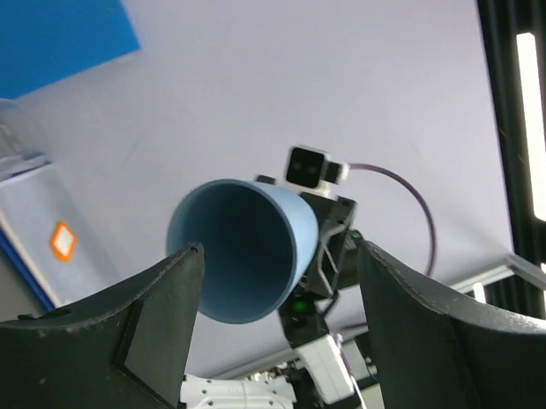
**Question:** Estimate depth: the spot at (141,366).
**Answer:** 3.3 inches.

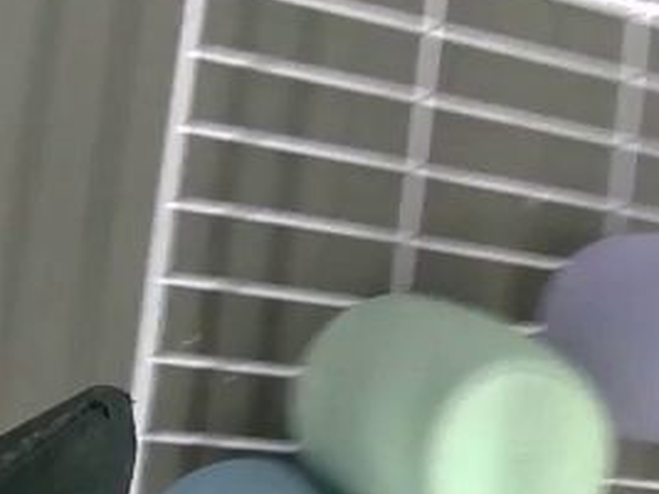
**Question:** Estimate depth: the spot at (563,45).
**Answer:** 16.3 inches.

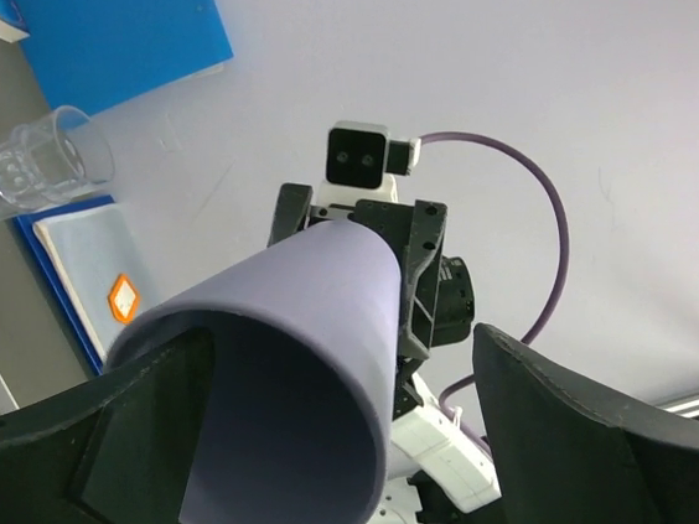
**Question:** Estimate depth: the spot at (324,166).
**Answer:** 29.5 inches.

